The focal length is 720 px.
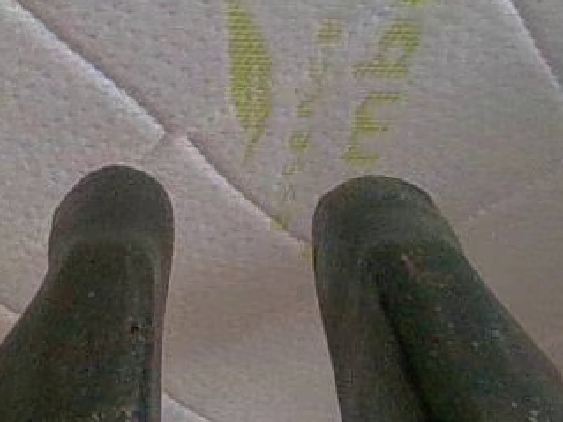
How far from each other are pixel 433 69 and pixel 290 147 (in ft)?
0.169

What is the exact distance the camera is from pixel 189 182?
24.5cm

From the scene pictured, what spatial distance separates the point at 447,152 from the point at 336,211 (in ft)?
0.556

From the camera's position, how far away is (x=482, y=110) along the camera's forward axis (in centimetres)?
24.3

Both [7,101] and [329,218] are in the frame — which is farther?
[7,101]

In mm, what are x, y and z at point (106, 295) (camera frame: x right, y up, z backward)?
(-17, -8, -67)

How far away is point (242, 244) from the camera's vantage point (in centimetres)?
27.1

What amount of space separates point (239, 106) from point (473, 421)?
0.175 metres

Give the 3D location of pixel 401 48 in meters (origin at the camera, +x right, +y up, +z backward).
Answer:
(0.036, 0.049, -0.221)

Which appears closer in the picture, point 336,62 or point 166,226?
point 166,226

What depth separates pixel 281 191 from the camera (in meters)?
0.255

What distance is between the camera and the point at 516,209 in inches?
11.04

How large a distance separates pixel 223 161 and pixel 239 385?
0.137 m

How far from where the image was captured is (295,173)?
25.0 centimetres

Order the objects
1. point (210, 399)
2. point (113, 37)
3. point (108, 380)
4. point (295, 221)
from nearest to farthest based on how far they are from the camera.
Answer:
point (108, 380), point (113, 37), point (295, 221), point (210, 399)

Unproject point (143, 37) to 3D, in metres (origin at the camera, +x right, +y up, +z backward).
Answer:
(-0.040, 0.050, -0.203)

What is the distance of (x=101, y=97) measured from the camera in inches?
8.47

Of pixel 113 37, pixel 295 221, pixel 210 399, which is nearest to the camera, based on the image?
pixel 113 37

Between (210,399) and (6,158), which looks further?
(210,399)

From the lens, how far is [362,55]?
220 millimetres

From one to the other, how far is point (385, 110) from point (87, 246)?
0.174 meters

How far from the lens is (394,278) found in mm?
74

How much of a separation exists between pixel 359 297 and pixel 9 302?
0.754 feet
